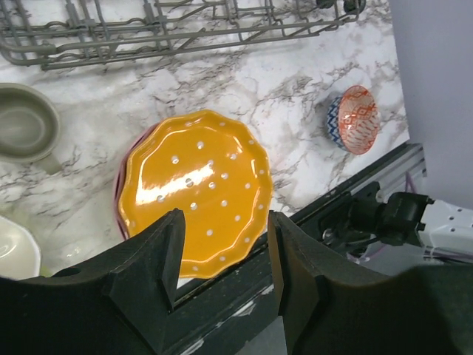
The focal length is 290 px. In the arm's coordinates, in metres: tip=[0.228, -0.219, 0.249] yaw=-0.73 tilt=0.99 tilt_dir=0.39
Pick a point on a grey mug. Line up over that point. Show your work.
Grey mug: pixel (30, 120)
Spot straight below the gripper: (134, 196)
Gap right in the image ~ -0.090 m
Gap up in the image ~ 0.075 m
Image right, in the arm's axes = (cos(yaw), sin(yaw)) = (cos(-0.73), sin(-0.73)) = (0.745, -0.667)
Image up, in the arm's axes = (-sin(yaw), cos(yaw)) = (0.667, 0.745)
Move = gap right * image right + gap up * image up = -0.090 * (0.745, -0.667) + 0.075 * (0.667, 0.745) = (-0.017, 0.116) m
New position = tip + move = (0.228, -0.219) + (-0.017, 0.116) = (0.211, -0.103) m
Distance to move = sqrt((-0.017)**2 + 0.116**2) = 0.117 m
Lined up before moving (within 0.02 m)? 0.117 >= 0.02, so no
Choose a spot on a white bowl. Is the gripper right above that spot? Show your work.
White bowl: pixel (20, 253)
Spot straight below the gripper: (134, 196)
Gap right in the image ~ -0.100 m
Gap up in the image ~ -0.058 m
Image right, in the arm's axes = (cos(yaw), sin(yaw)) = (cos(-0.73), sin(-0.73)) = (0.745, -0.667)
Image up, in the arm's axes = (-sin(yaw), cos(yaw)) = (0.667, 0.745)
Move = gap right * image right + gap up * image up = -0.100 * (0.745, -0.667) + (-0.058) * (0.667, 0.745) = (-0.113, 0.023) m
New position = tip + move = (0.228, -0.219) + (-0.113, 0.023) = (0.115, -0.196) m
Distance to move = sqrt((-0.113)**2 + 0.023**2) = 0.115 m
Lined up (within 0.02 m)? 0.115 >= 0.02, so no
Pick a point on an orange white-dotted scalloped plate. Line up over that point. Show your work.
Orange white-dotted scalloped plate: pixel (202, 166)
Spot straight below the gripper: (134, 196)
Gap right in the image ~ 0.080 m
Gap up in the image ~ 0.032 m
Image right, in the arm's axes = (cos(yaw), sin(yaw)) = (cos(-0.73), sin(-0.73)) = (0.745, -0.667)
Image up, in the arm's axes = (-sin(yaw), cos(yaw)) = (0.667, 0.745)
Move = gap right * image right + gap up * image up = 0.080 * (0.745, -0.667) + 0.032 * (0.667, 0.745) = (0.081, -0.030) m
New position = tip + move = (0.228, -0.219) + (0.081, -0.030) = (0.309, -0.249) m
Distance to move = sqrt(0.081**2 + (-0.030)**2) = 0.086 m
Lined up before moving (within 0.02 m)? 0.086 >= 0.02, so no
